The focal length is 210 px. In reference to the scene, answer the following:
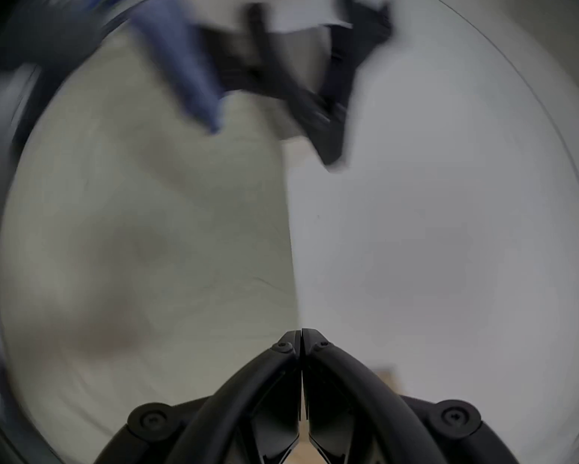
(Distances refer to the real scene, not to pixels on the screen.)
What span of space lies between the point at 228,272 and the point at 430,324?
1.051 meters

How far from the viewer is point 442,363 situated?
0.822 m

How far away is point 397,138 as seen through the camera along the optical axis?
1.181 metres

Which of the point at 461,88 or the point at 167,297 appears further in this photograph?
the point at 461,88

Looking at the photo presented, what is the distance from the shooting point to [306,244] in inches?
48.36

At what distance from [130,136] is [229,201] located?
36.3 centimetres

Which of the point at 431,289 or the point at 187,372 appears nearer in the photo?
the point at 187,372

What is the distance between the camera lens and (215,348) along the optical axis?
0.434 m

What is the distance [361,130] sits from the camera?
127.3 centimetres

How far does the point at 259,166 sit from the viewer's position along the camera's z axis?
0.913 metres

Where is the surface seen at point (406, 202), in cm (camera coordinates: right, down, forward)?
(66.2, -17.6, 108.7)

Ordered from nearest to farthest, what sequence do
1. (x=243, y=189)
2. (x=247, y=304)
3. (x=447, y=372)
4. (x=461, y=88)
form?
1. (x=247, y=304)
2. (x=243, y=189)
3. (x=447, y=372)
4. (x=461, y=88)

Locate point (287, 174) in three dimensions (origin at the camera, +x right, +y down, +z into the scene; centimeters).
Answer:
(-1.5, -37.6, 136.4)

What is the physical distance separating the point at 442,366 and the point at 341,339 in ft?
2.052

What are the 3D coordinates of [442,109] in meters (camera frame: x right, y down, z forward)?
(1.089, -0.909, 1.114)

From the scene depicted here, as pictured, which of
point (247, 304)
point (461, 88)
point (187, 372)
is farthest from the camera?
point (461, 88)

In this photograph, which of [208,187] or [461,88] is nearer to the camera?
[208,187]

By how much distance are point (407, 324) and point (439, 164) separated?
97.4cm

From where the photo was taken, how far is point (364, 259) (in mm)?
1103

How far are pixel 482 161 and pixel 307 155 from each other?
120.4 cm

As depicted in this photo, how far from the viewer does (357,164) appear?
1.231 m

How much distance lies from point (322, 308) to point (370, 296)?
0.274 metres

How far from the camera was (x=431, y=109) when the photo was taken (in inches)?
45.00
